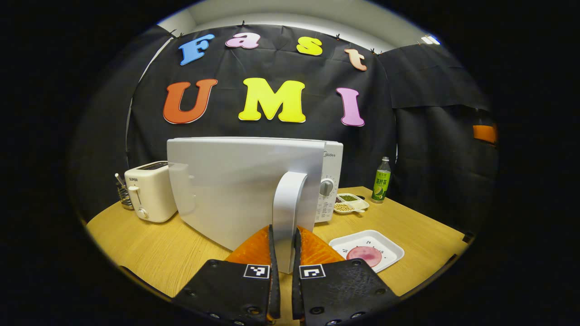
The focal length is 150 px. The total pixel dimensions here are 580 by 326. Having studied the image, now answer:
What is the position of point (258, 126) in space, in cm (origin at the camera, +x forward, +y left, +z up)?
(72.2, 15.5, 23.2)

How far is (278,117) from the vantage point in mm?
739

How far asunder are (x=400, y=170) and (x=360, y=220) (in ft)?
2.703

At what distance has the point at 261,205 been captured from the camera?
14.3 centimetres

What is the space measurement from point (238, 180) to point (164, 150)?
0.760 meters

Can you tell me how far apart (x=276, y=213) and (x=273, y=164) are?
5.1cm

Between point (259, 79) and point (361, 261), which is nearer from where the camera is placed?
point (361, 261)

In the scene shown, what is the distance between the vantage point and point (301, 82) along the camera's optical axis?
0.742m

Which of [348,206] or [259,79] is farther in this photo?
[259,79]

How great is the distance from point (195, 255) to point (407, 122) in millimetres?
1348

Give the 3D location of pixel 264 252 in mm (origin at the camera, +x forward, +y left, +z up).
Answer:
(85, 17, -71)

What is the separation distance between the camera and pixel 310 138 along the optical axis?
2.571 feet

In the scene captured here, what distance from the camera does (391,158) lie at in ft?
3.039

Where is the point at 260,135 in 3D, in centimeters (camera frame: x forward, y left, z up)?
(73.1, 14.3, 18.0)

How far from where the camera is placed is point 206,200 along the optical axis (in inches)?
6.87

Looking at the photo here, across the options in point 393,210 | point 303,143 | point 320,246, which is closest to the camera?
point 320,246

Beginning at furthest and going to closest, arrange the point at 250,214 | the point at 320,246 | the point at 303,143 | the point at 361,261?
the point at 250,214 > the point at 303,143 > the point at 320,246 > the point at 361,261

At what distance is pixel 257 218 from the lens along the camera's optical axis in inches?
5.76

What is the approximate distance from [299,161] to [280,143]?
0.086 feet

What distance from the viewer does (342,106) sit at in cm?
79.0

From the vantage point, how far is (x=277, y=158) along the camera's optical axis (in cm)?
13.3

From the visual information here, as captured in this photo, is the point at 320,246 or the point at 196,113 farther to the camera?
the point at 196,113

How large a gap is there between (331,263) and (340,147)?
307mm
